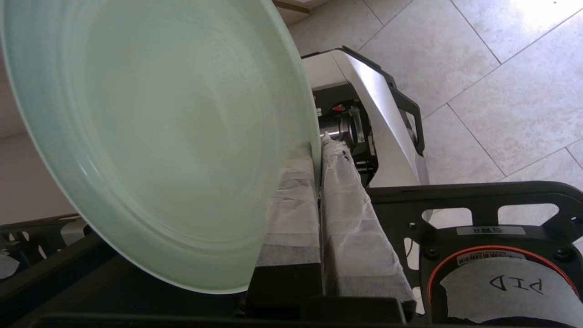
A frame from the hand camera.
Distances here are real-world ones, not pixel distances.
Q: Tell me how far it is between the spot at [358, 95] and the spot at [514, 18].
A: about 496 mm
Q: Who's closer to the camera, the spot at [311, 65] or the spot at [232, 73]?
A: the spot at [232, 73]
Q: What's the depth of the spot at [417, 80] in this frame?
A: about 975 mm
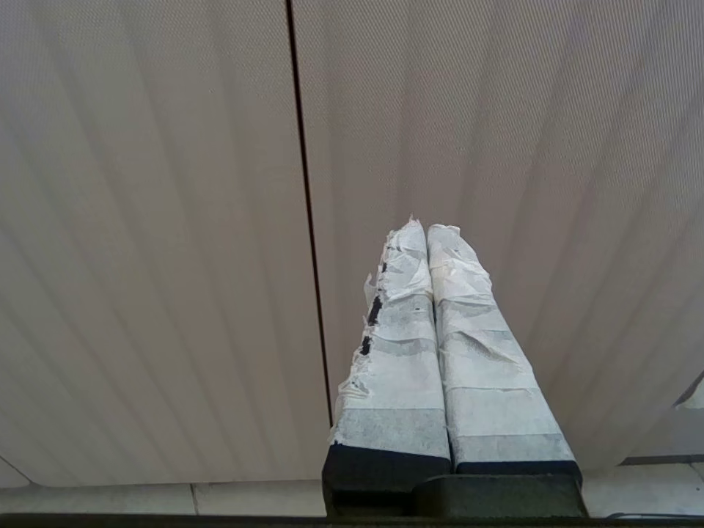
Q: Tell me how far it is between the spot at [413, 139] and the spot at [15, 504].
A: about 769 mm
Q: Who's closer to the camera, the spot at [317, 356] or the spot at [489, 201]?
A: the spot at [489, 201]
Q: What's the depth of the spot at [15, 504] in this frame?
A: about 691 mm
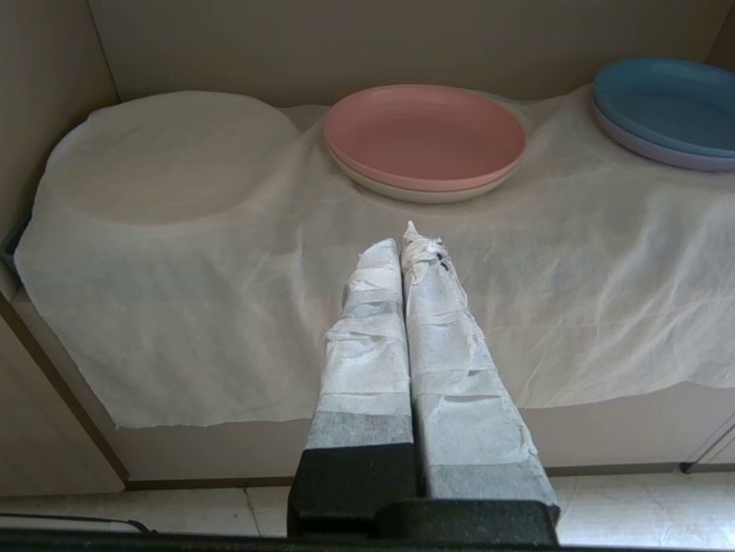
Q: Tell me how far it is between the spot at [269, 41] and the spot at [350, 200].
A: about 295 mm
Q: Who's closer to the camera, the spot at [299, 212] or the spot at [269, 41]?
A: the spot at [299, 212]
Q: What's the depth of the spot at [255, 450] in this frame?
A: about 615 mm
